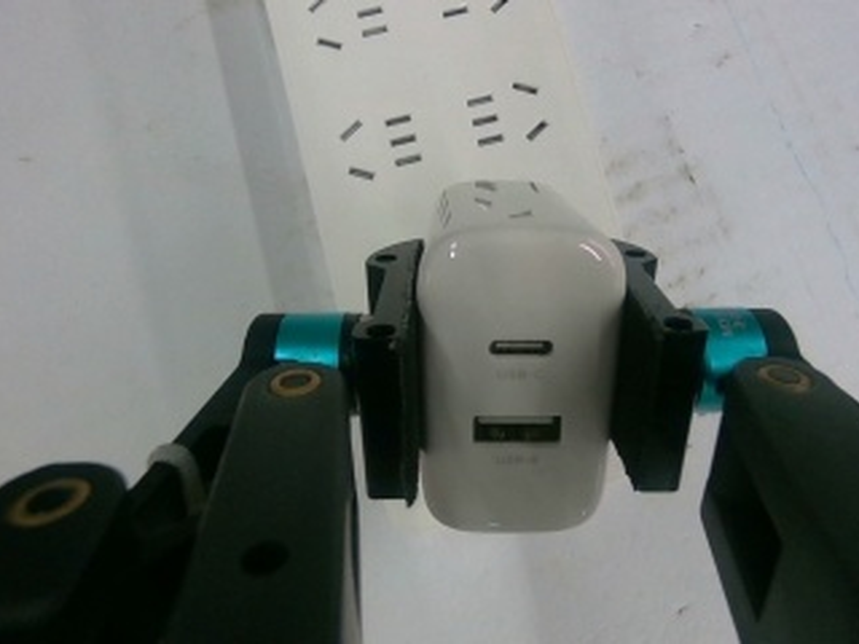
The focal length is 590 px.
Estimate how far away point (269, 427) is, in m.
0.067
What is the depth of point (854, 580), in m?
0.047
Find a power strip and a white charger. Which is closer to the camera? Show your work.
Power strip: pixel (433, 89), depth ≈ 17.4 cm
White charger: pixel (519, 291), depth ≈ 9.2 cm
Depths: 9.2 < 17.4
Closer to the camera: white charger
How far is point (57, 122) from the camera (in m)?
0.202
